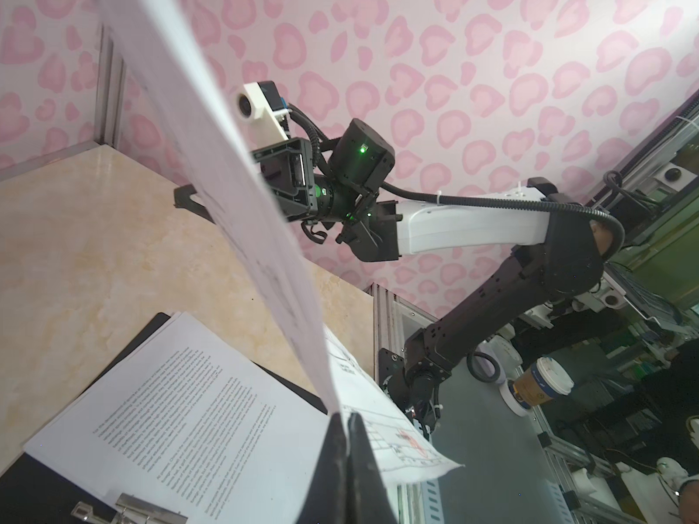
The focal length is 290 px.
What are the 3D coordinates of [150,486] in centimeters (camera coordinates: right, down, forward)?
(-21.5, 22.7, 31.3)

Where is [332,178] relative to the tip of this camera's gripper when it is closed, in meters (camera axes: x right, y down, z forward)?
(-0.020, -0.149, 0.275)

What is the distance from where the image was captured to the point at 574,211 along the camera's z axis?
318 millimetres

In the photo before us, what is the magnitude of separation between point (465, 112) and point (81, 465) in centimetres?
78.1

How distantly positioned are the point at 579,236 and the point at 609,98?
18.26 inches

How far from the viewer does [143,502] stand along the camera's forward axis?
299 mm

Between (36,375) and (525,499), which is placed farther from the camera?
(525,499)

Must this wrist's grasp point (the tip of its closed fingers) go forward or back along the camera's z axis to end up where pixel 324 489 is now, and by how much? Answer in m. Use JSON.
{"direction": "back", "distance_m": 0.030}

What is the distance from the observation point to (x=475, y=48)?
56.2 centimetres

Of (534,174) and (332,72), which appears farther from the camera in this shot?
(534,174)

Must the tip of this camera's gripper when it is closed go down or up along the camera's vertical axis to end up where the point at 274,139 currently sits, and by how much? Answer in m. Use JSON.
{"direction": "up", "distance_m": 0.178}

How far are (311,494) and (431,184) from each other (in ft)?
2.31

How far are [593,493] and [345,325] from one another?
729 mm

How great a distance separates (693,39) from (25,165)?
3.881ft

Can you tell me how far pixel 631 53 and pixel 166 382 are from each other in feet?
3.06

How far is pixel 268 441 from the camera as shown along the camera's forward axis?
409 mm

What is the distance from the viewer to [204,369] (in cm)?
42.6

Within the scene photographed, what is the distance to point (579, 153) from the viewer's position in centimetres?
64.8

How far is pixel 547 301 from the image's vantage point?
383 mm

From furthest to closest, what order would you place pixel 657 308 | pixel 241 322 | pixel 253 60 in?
pixel 657 308 → pixel 253 60 → pixel 241 322

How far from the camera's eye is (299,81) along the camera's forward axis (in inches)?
23.63

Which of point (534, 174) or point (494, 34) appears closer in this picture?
point (494, 34)

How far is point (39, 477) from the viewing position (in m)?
0.28

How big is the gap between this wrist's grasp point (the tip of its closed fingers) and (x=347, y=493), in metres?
0.03

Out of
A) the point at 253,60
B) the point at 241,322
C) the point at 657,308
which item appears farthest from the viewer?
the point at 657,308

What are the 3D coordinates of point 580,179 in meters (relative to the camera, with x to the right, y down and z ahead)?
(0.527, -0.177, 0.678)

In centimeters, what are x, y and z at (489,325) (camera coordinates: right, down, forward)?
(20.5, 8.7, 43.5)
